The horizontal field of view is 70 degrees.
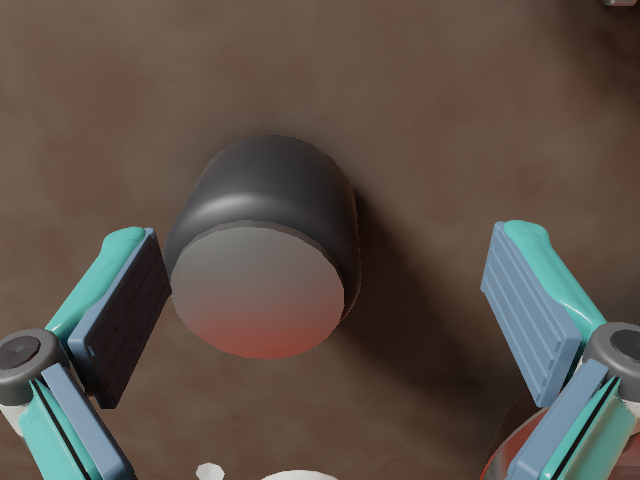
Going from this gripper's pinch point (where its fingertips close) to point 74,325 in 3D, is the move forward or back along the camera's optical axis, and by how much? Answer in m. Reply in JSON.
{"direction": "back", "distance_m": 0.035}

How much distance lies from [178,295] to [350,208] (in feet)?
0.294

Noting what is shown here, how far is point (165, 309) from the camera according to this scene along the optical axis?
0.315 metres

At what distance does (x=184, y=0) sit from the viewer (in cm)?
20.6

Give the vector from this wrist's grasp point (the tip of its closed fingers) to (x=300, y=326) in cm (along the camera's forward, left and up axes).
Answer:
(6.5, 1.0, -3.4)

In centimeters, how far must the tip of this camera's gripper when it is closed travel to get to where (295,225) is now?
5.1

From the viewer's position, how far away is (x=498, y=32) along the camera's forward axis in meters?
0.211

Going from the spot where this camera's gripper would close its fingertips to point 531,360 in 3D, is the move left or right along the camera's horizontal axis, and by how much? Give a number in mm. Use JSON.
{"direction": "right", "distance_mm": 48}

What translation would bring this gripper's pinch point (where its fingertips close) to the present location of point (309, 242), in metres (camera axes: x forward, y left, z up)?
(0.045, 0.005, 0.004)

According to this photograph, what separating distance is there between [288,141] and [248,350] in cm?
10.5

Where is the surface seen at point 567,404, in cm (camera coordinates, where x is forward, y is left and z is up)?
(7.9, -4.3, -2.9)

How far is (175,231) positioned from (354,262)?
78 mm

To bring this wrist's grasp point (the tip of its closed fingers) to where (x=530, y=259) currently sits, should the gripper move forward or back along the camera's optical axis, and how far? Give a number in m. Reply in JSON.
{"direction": "back", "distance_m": 0.025}

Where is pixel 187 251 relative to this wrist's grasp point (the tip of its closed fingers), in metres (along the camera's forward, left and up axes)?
(0.047, 0.055, 0.000)

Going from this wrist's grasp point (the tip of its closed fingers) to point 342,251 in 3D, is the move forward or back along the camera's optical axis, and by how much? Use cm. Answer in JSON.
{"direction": "forward", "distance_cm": 5.7}

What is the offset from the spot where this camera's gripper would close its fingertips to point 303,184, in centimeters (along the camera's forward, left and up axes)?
(6.1, 0.8, 2.9)

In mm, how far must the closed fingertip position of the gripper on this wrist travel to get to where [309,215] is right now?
52

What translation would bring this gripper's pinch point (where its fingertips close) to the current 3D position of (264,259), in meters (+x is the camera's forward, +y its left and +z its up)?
(0.045, 0.023, -0.003)

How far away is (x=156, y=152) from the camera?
0.249m

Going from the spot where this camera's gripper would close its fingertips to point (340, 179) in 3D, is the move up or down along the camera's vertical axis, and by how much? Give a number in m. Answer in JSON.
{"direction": "up", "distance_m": 0.036}
